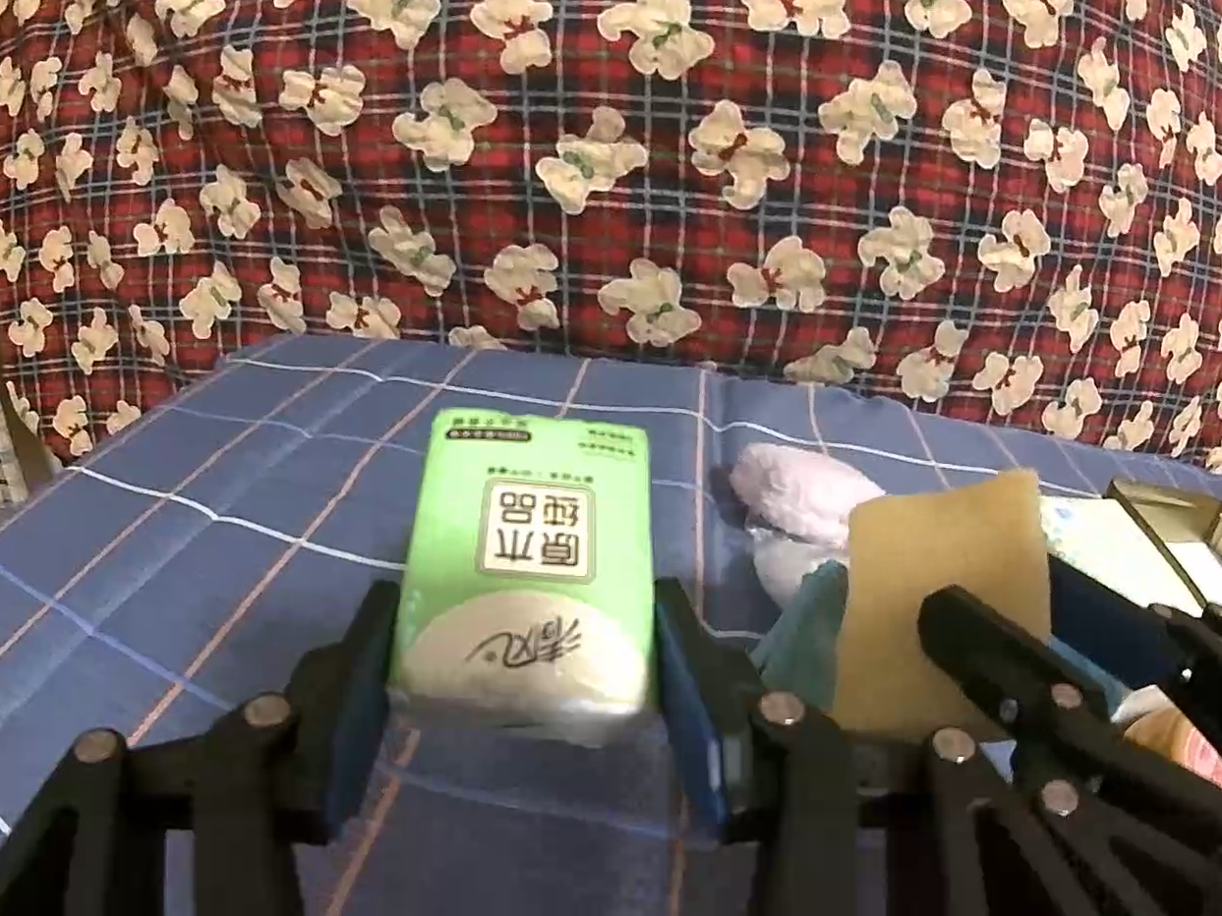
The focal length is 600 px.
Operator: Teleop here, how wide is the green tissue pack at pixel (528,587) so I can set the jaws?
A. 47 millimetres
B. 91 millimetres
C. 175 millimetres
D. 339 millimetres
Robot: A.
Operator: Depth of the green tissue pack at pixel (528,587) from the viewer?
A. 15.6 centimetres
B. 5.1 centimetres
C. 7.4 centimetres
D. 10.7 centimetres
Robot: D.
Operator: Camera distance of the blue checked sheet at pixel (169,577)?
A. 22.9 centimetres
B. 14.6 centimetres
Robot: A.
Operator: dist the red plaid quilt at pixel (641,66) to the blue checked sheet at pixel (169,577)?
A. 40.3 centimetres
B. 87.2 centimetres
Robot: A.
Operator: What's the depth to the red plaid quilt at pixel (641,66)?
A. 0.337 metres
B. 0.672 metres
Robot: A.
